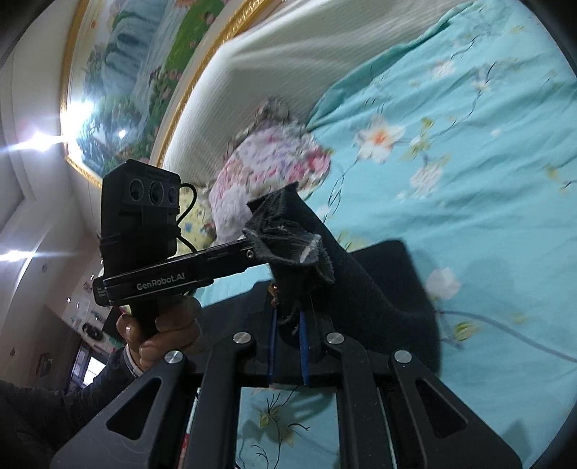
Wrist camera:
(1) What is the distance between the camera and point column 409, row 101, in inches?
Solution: 10.8in
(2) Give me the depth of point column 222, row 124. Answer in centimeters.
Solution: 58.2cm
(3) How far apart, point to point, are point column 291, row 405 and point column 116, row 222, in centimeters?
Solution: 24.2cm
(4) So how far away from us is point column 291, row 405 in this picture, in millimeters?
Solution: 192mm
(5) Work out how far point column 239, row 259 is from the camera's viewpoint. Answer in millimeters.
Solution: 137mm
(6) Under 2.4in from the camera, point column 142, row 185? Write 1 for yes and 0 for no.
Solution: 0
